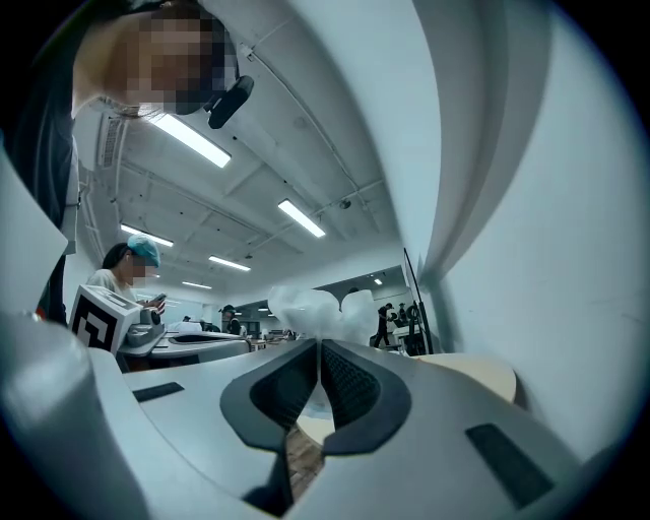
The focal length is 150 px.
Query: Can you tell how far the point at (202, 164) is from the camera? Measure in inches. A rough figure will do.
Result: 70 inches
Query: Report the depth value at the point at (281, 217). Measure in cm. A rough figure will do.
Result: 322 centimeters
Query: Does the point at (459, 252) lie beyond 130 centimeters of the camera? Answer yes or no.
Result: No
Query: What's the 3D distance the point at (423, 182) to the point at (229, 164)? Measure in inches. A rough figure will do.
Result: 101 inches
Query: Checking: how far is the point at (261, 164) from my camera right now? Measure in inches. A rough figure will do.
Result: 76 inches
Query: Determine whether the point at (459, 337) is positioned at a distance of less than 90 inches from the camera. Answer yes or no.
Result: Yes
